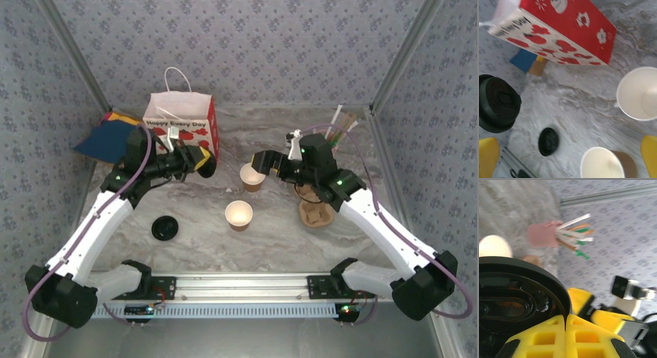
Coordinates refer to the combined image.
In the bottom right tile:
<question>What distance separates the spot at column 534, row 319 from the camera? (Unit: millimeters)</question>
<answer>108 millimetres</answer>
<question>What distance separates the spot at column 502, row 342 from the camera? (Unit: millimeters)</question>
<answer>112 millimetres</answer>
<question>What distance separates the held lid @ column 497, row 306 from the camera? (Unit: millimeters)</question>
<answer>102 millimetres</answer>
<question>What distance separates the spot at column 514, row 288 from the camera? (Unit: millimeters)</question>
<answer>96 millimetres</answer>
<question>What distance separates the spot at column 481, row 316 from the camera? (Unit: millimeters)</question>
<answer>105 millimetres</answer>
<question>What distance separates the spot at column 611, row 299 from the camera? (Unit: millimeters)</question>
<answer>759 millimetres</answer>
